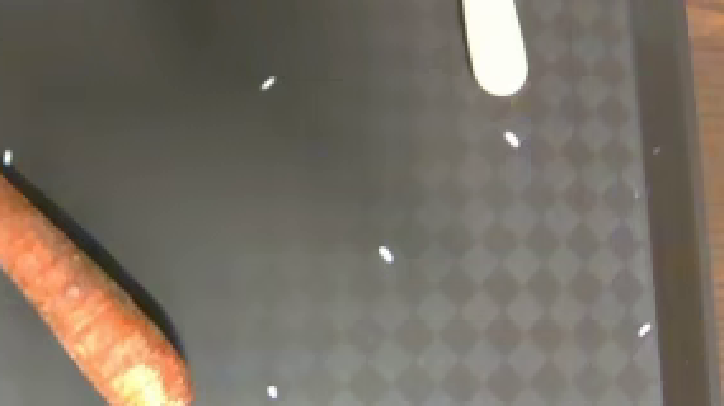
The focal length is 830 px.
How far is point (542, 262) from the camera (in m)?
0.313
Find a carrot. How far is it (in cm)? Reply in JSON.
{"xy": [113, 343], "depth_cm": 24.9}
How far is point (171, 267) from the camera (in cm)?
28.5
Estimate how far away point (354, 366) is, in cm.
29.2
